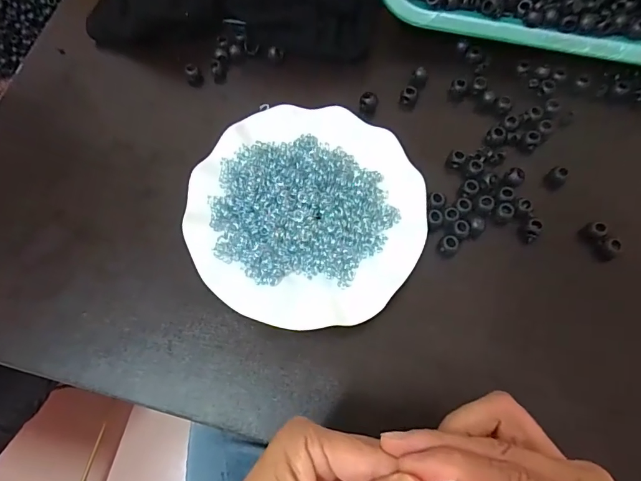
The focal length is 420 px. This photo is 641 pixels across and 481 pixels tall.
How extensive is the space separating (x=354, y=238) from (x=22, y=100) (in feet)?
1.107

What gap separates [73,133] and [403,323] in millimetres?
333

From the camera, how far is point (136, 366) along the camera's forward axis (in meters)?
0.313

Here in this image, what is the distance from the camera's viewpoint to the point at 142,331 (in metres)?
0.322

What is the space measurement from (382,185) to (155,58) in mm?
250

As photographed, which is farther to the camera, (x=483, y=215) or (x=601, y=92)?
(x=601, y=92)

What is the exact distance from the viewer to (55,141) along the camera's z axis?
1.215ft

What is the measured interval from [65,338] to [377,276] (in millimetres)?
248

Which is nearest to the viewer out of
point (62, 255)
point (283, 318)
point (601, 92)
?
point (283, 318)

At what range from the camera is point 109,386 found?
30.8 centimetres

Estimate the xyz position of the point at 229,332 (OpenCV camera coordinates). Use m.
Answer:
(-0.070, 0.071, 0.318)

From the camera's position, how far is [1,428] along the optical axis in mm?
609

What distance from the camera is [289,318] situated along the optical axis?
0.300m

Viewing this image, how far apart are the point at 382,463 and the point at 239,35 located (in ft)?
1.240

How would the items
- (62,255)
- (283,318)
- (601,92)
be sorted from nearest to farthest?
(283,318), (62,255), (601,92)

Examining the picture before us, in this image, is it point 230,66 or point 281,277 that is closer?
point 281,277

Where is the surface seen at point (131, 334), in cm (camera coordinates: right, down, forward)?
(-14.8, 7.4, 32.2)

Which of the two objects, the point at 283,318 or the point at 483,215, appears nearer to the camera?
the point at 283,318

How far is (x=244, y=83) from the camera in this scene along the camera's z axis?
410mm

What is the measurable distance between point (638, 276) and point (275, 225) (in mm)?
296

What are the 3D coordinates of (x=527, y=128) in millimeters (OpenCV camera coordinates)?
(180, -97, 373)

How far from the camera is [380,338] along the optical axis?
0.318 metres

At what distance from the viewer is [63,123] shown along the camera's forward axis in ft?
1.247
